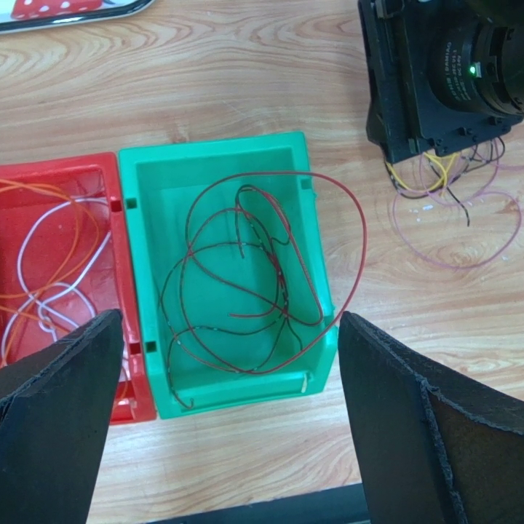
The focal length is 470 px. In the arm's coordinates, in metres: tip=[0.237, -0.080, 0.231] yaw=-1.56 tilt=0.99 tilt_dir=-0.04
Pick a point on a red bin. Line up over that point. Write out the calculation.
Red bin: at (17, 172)
Spot straight below the gripper: (209, 322)
Error right in the picture: about -0.121 m
Error up in the picture: about 0.090 m
Picture right, in the arm's axes = (cos(yaw), sin(yaw)) = (cos(-1.56), sin(-1.56)) = (0.011, -1.000)
Picture up, in the arm's axes = (-sin(yaw), cos(yaw)) = (1.000, 0.011)
Move = error right * picture right + error up * picture up = -0.121 * (0.011, -1.000) + 0.090 * (1.000, 0.011) = (0.089, 0.122) m
Target = tip + move = (0.237, -0.080) + (0.089, 0.122) = (0.326, 0.042) m
Distance to move = sqrt(0.089^2 + 0.122^2) = 0.151 m
Already lined up (within 0.02 m)? 0.151 >= 0.02, so no
